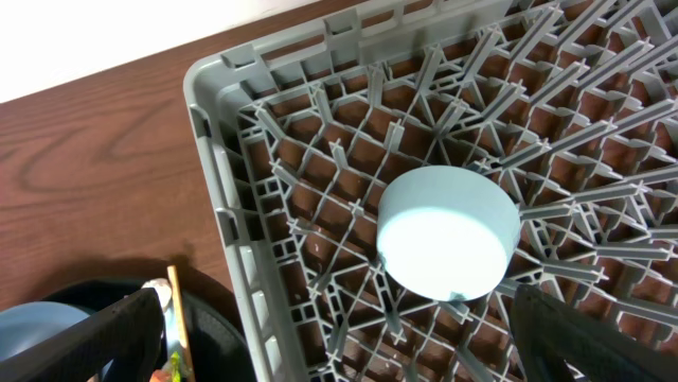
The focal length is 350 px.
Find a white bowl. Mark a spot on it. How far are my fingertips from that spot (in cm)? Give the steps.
Where the fingertips would meet: at (335, 316), depth ≈ 9.5 cm
White bowl: at (448, 231), depth ≈ 24.8 cm
Forward = object depth - fingertip depth = 24.8 - 9.5 = 15.3 cm
Right of the fingertips ≈ 8.2 cm
Down from the fingertips ≈ -0.4 cm
Distance = √(forward² + right² + down²) = √(15.3² + 8.2² + (-0.4)²) = 17.4 cm
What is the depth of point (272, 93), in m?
0.380
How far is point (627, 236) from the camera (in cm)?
33.4
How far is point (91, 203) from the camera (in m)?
0.399
